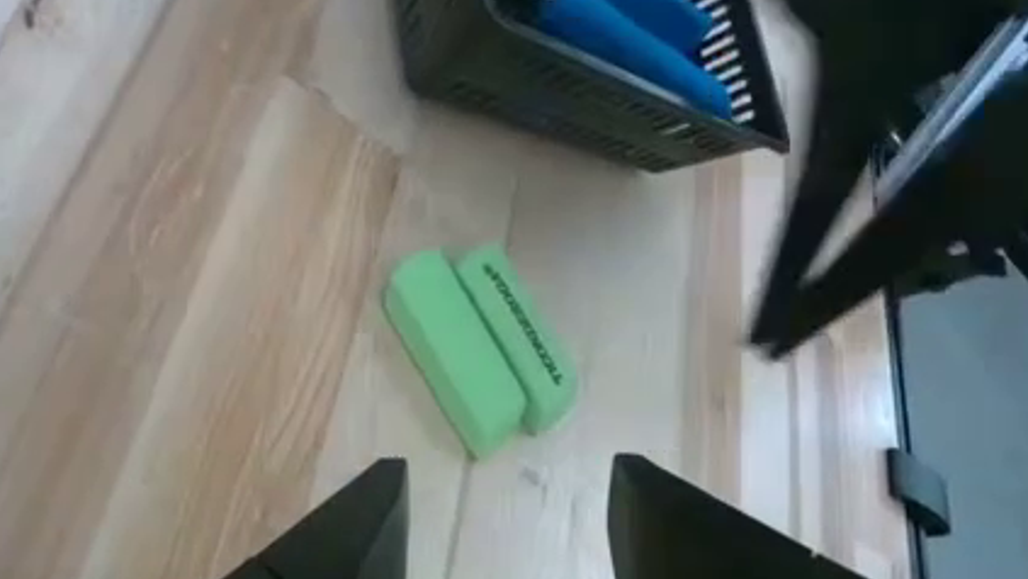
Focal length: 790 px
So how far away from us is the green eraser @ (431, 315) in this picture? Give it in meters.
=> about 0.221 m
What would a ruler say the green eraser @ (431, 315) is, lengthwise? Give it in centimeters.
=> about 5.8 cm
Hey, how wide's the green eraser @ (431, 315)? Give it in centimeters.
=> about 2.3 cm
